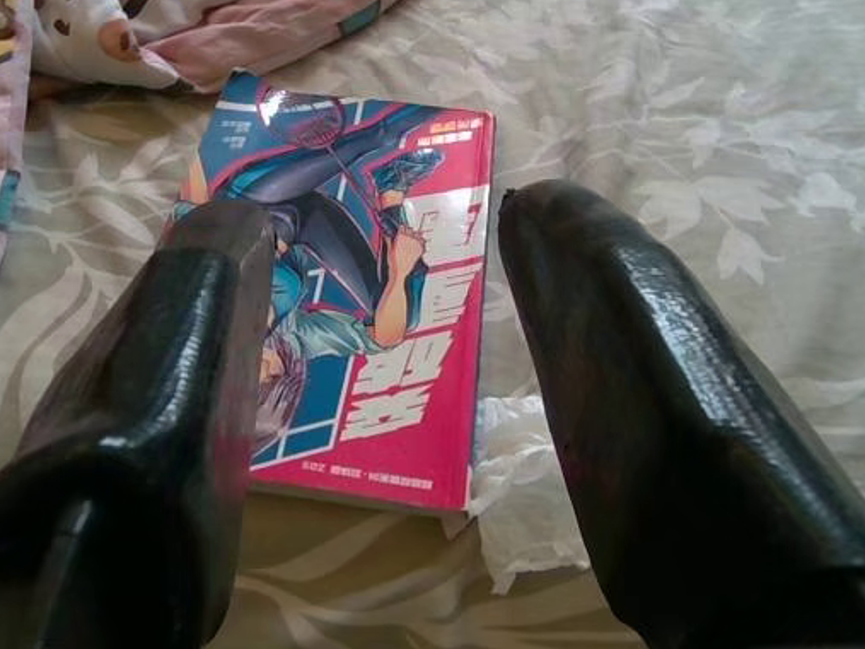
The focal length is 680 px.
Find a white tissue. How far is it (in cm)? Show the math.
Location: (521, 504)
Endpoints: (488, 398), (538, 569)
Size in pixels = sqrt((538 - 488)**2 + (569 - 398)**2) = 178 px
True size ~ 6.1 cm
Depth = focal length * true size / size in pixels = 680 * 6.1 / 178 = 23.3 cm
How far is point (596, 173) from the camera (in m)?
0.344
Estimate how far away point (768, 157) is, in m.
0.350
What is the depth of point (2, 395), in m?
0.276
